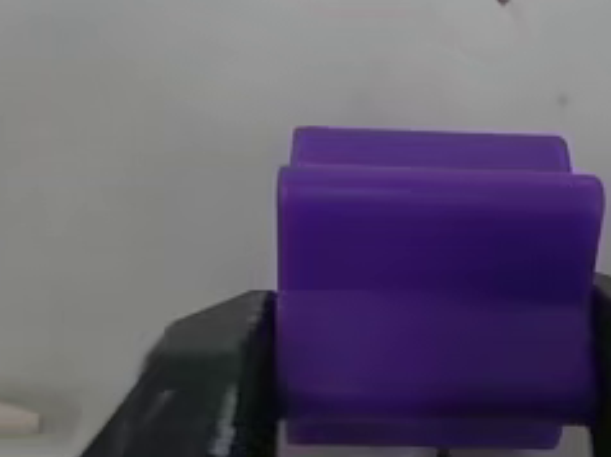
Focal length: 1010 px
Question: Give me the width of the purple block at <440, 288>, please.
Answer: 0.028 m

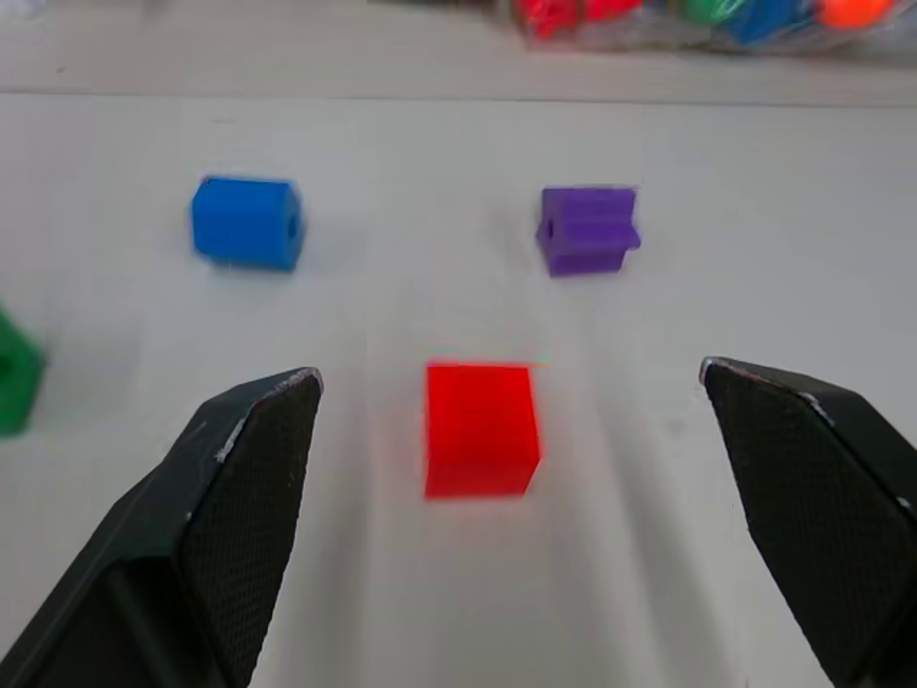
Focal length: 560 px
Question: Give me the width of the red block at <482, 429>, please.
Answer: 0.032 m

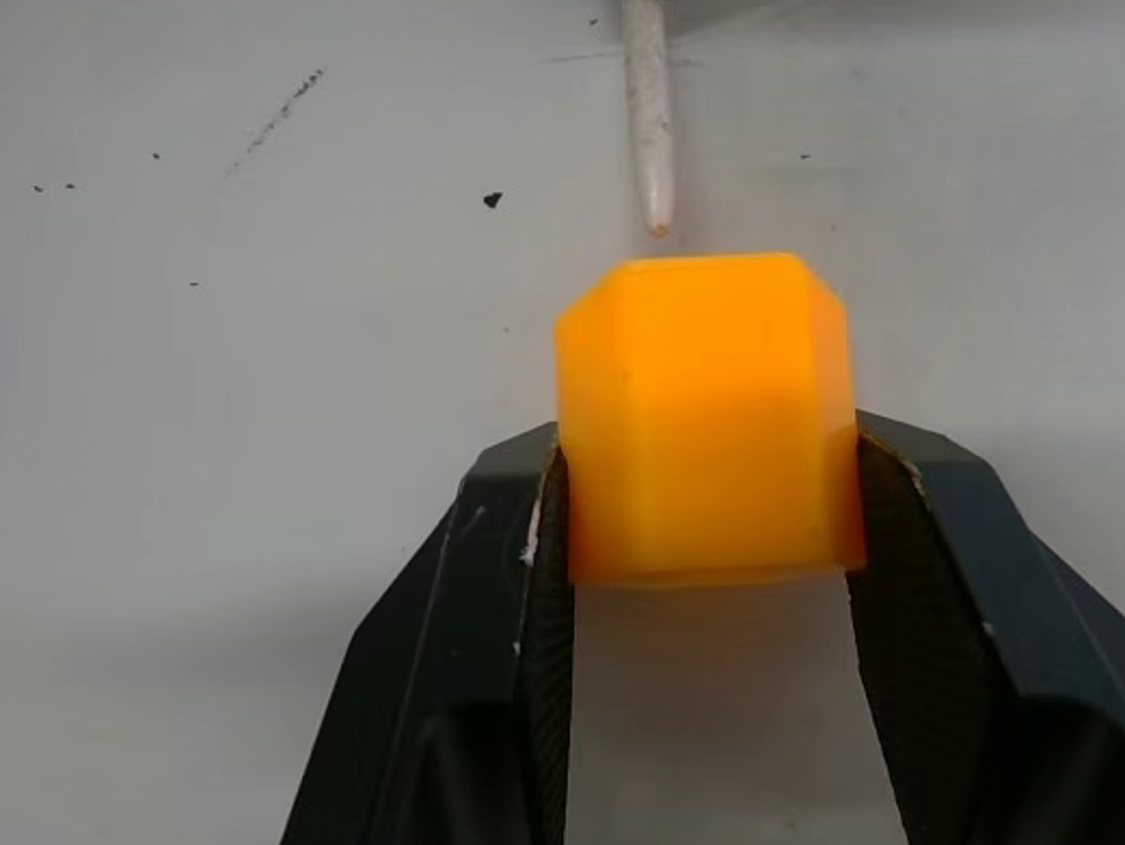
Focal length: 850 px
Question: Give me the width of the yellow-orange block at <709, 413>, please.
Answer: 0.030 m

